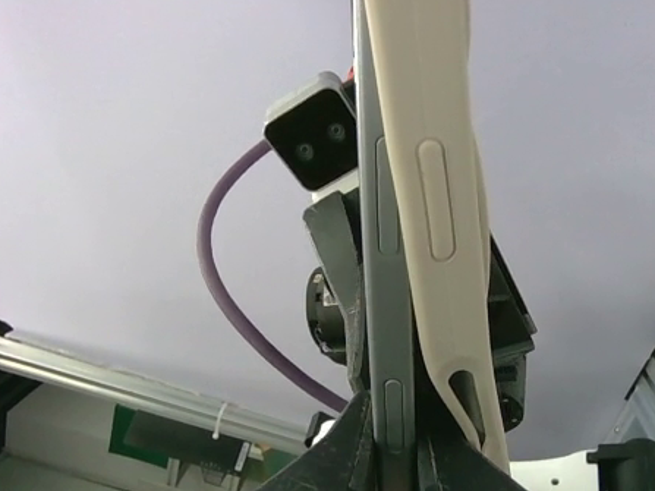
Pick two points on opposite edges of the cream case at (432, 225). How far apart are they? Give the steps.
Real span: about 1.4 cm
Edges: (402, 228), (487, 221)
Span in the image = sqrt((487 - 402)^2 + (228 - 221)^2) = 85 px
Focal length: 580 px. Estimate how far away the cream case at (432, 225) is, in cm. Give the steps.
Distance from the camera = focal length * real span / span in the image = 580 * 1.4 / 85 = 9.6 cm
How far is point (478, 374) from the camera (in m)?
0.10
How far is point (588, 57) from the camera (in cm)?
61.4
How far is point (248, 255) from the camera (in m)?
0.72
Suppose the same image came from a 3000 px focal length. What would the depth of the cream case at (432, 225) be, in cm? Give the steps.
Distance from the camera = focal length * real span / span in the image = 3000 * 1.4 / 85 = 49.4 cm
